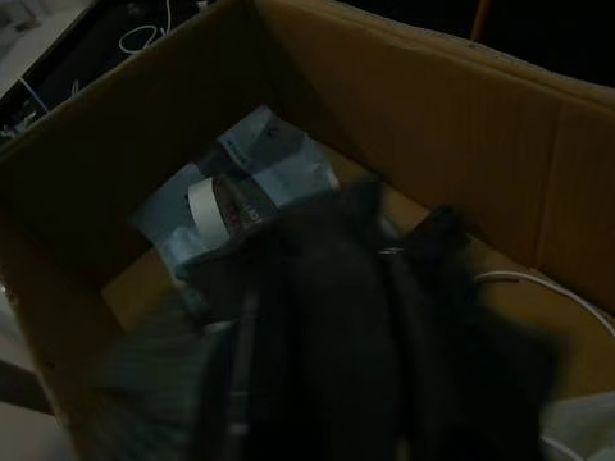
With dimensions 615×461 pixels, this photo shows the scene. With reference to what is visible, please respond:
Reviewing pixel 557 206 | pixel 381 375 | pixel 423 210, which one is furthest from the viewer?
pixel 423 210

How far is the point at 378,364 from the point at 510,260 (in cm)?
31.5

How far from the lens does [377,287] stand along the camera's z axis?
8.7cm

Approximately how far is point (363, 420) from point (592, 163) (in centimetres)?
24.1

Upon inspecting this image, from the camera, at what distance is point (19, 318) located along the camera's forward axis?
27.9 centimetres

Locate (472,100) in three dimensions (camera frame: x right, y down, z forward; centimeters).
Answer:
(9.5, -7.5, 29.5)

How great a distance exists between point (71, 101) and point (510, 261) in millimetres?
344

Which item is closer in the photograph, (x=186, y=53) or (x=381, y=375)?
(x=381, y=375)

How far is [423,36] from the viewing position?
30.0cm

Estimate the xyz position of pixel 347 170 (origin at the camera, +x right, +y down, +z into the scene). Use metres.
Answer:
(0.036, -0.053, 0.460)

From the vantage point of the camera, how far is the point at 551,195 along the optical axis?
0.295 metres

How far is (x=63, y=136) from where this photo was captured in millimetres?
393

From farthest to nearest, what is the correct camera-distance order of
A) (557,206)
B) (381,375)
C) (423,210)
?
(423,210) → (557,206) → (381,375)

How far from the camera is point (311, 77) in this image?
1.401 feet

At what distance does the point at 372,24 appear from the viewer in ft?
1.071

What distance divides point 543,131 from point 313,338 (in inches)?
9.27

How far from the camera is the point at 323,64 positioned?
40.0 cm

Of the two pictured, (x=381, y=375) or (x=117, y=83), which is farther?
(x=117, y=83)

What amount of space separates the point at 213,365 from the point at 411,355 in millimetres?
28

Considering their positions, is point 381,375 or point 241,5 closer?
point 381,375

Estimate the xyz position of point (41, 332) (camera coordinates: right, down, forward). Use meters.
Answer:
(-0.144, 0.055, 0.283)

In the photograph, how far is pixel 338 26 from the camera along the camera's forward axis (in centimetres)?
35.2

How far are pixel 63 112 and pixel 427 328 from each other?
1.259 ft
